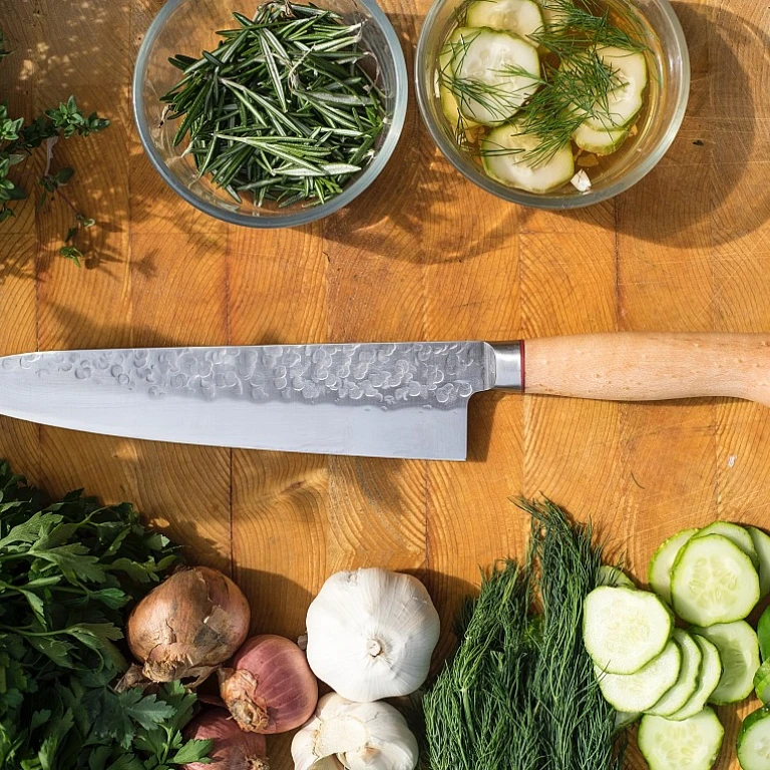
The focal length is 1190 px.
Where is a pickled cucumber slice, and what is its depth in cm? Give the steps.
Pixel: (491, 73)
Edges: (471, 27), (510, 117)
Size in pixels = sqrt((510 - 471)^2 + (117 - 27)^2) = 98 px
Physical size ≈ 4.0 cm
Distance from the camera = focal length * physical size / size in pixels = 1190 * 4.0 / 98 = 48.6 cm
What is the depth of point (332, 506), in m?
0.536
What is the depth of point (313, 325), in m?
0.532
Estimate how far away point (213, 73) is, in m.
0.494
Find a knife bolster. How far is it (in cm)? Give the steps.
Pixel: (507, 365)
Edges: (506, 342), (509, 389)
Size in pixels = sqrt((509 - 506)^2 + (389 - 342)^2) = 47 px
Physical size ≈ 2.0 cm
Distance from the camera = focal length * physical size / size in pixels = 1190 * 2.0 / 47 = 50.6 cm
